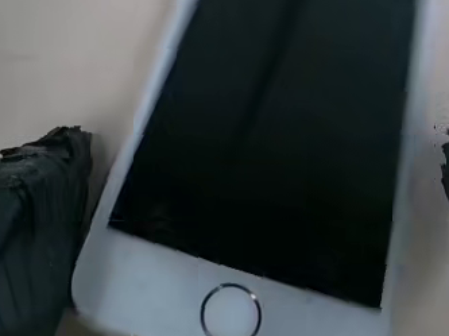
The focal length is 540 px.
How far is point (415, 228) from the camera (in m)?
0.101
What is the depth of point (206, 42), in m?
0.107
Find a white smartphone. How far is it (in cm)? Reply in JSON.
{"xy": [242, 244], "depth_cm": 9.0}
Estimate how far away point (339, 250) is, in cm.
9.2
